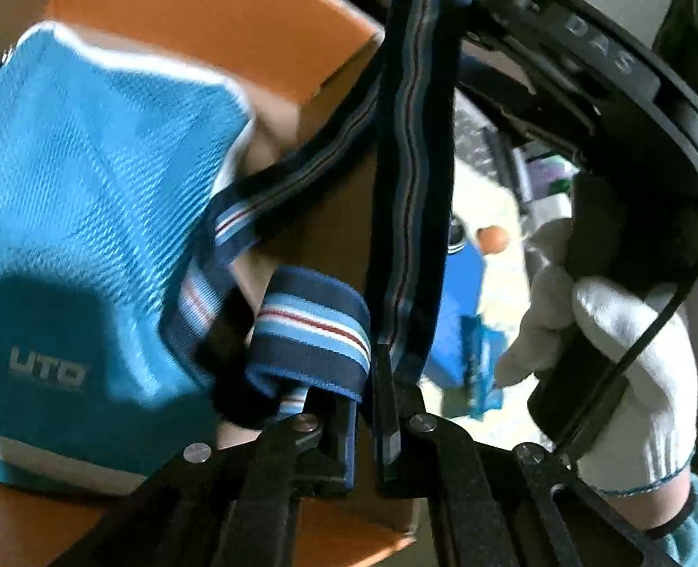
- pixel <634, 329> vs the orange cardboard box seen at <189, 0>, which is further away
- The orange cardboard box seen at <189, 0>
